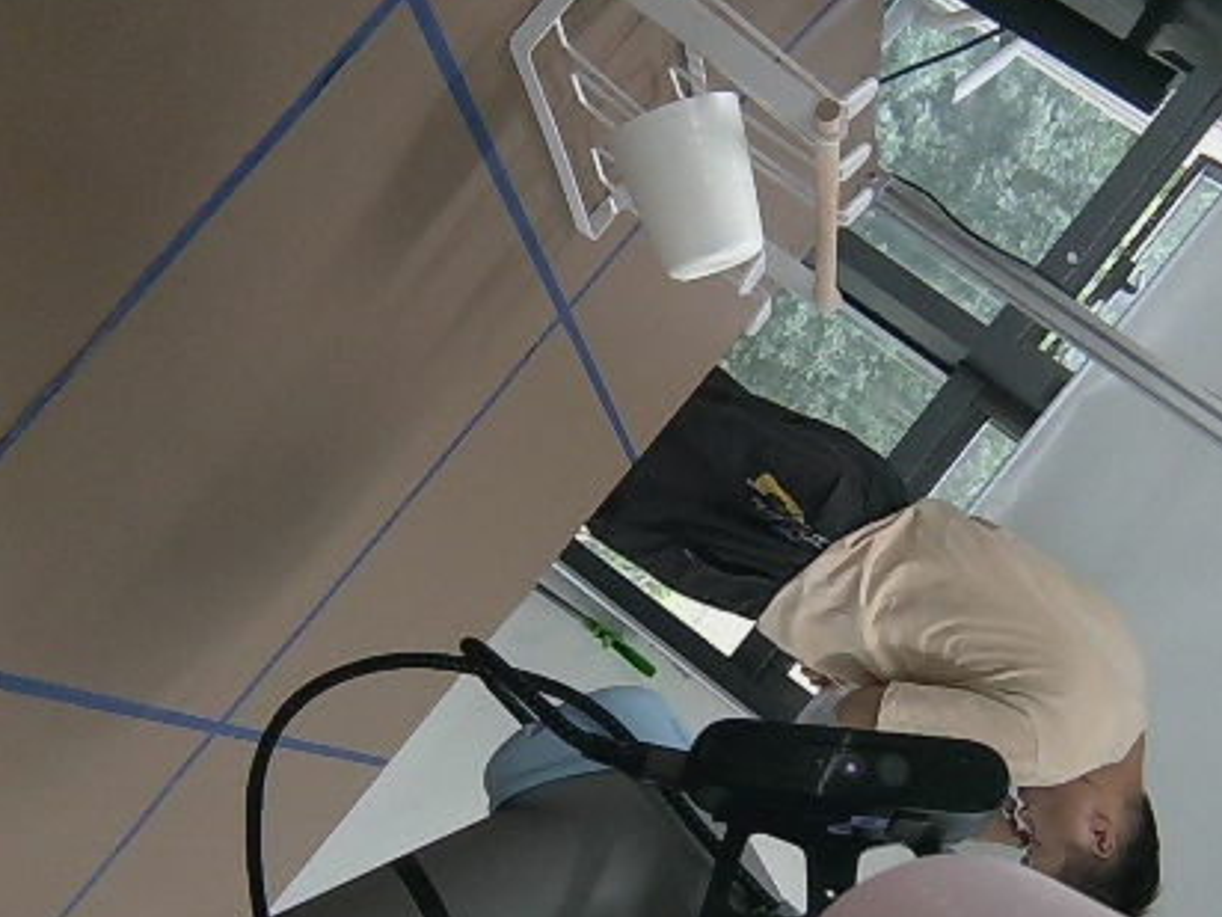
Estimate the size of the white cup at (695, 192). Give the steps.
Actual span ≈ 8.8 cm
Endpoints: (666, 105), (721, 268)
Span in the image = √((721 − 666)² + (268 − 105)²) = 172 px
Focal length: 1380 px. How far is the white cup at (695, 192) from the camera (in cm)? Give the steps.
Distance from the camera = focal length × actual span ÷ span in the image = 1380 × 8.8 ÷ 172 = 70.6 cm
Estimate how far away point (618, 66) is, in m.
0.859
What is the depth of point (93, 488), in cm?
69.1
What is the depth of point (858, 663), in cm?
179.2
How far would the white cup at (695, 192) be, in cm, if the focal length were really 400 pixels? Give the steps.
Distance from the camera = focal length × actual span ÷ span in the image = 400 × 8.8 ÷ 172 = 20.5 cm
